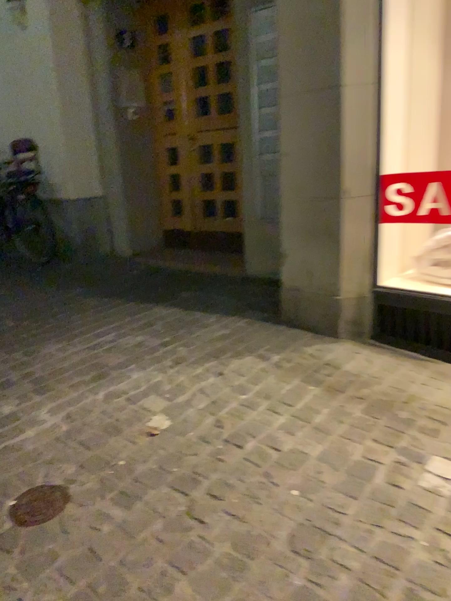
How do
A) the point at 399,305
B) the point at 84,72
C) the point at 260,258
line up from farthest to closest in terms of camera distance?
the point at 84,72 → the point at 260,258 → the point at 399,305

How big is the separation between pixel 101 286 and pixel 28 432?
198 centimetres

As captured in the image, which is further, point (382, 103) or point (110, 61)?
point (110, 61)

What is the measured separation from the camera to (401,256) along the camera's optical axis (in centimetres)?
273

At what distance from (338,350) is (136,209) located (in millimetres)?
2733

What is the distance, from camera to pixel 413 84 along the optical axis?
2955mm

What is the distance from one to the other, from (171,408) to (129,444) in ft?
0.91

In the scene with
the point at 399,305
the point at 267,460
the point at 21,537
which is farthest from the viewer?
the point at 399,305

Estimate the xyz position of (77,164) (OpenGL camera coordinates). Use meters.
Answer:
(-1.28, 1.13, -4.32)

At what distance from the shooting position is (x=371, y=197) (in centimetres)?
262

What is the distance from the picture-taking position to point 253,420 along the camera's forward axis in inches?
79.6

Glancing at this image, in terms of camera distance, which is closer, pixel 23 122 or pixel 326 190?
pixel 326 190

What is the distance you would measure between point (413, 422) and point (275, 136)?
1.99 m

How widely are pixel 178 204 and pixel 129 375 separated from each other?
2477 millimetres

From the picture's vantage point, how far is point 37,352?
2.74 metres

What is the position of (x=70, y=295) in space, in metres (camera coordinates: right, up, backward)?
(-1.15, -0.01, -3.68)

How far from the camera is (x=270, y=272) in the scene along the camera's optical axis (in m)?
3.60

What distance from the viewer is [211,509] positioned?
1.55m

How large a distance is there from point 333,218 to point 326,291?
1.32ft

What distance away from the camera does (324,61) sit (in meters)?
2.42

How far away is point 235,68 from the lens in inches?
140

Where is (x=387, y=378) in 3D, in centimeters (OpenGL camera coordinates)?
(76, -39, -232)
